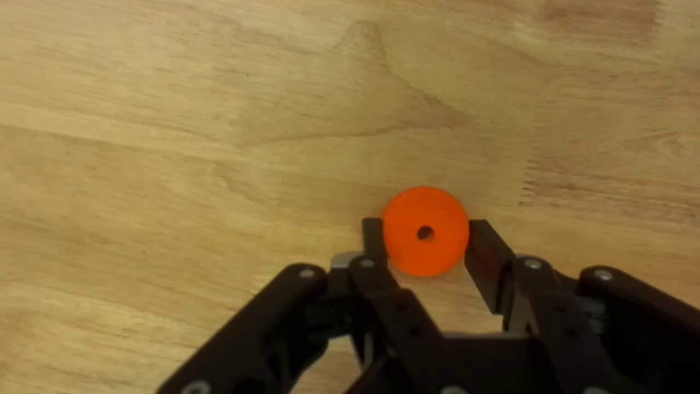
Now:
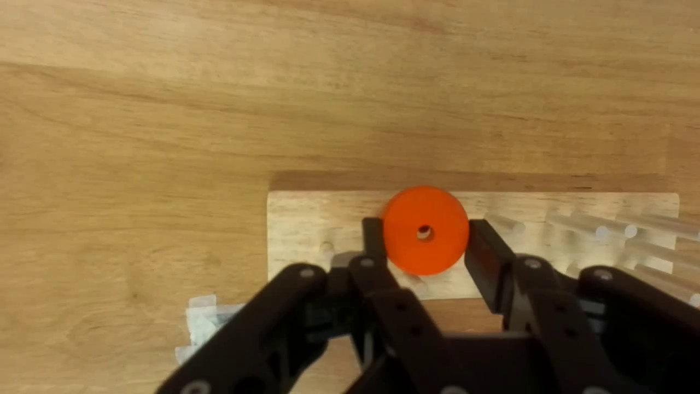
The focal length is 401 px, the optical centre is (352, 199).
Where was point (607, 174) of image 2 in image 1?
out of view
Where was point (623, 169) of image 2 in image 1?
out of view
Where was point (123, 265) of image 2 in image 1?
out of view
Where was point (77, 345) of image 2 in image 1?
out of view
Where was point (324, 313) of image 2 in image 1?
on the gripper
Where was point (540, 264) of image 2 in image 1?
on the gripper
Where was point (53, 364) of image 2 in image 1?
out of view
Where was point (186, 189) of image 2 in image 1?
out of view
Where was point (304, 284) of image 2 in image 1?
on the gripper
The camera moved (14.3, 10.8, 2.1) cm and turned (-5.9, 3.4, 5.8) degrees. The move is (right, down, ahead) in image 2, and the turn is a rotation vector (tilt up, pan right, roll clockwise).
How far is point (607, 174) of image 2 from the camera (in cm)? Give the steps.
Match in image 1: out of view, so can't triangulate
Estimated depth ≈ 21.7 cm
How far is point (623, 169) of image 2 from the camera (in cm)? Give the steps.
Match in image 1: out of view, so can't triangulate
Estimated depth ≈ 21.9 cm
